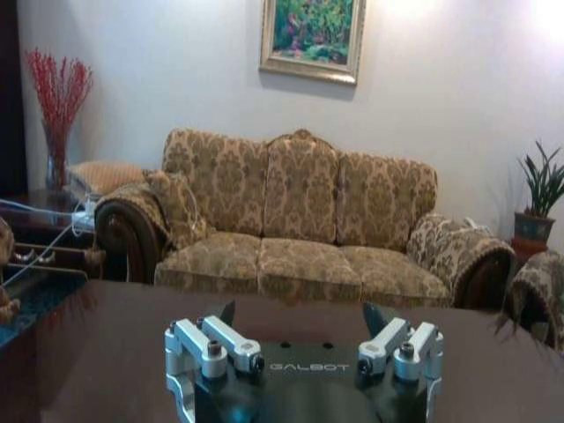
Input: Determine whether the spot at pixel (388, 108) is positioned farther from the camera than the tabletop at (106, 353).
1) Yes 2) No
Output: 1
